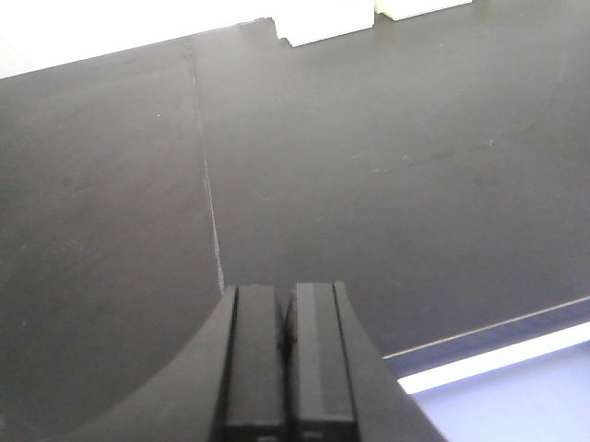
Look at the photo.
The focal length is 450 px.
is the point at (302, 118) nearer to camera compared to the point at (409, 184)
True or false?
False
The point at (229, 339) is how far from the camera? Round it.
9 centimetres
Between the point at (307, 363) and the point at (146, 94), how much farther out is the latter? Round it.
55 centimetres
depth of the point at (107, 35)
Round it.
83 centimetres
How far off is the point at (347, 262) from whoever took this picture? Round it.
31 centimetres
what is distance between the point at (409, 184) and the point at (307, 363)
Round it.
30 centimetres
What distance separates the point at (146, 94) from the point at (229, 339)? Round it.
60 centimetres
